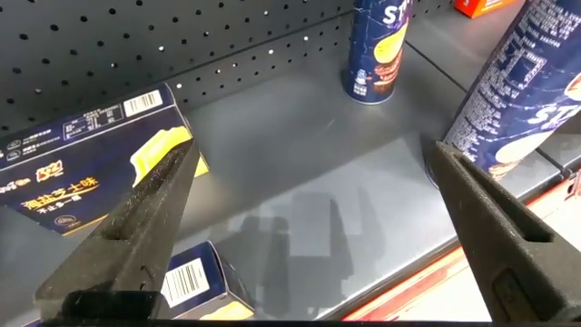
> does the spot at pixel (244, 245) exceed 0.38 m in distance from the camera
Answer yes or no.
no
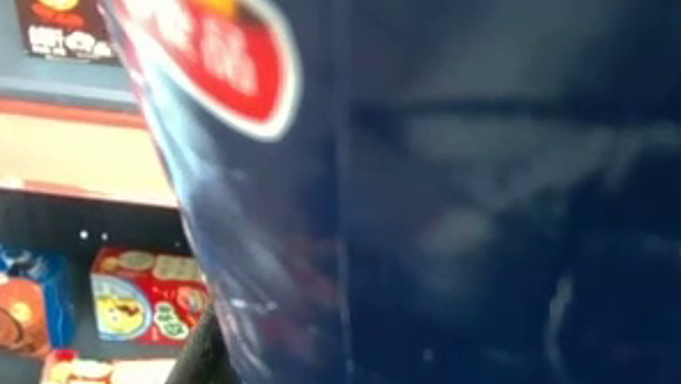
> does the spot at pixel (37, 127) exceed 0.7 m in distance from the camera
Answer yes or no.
no
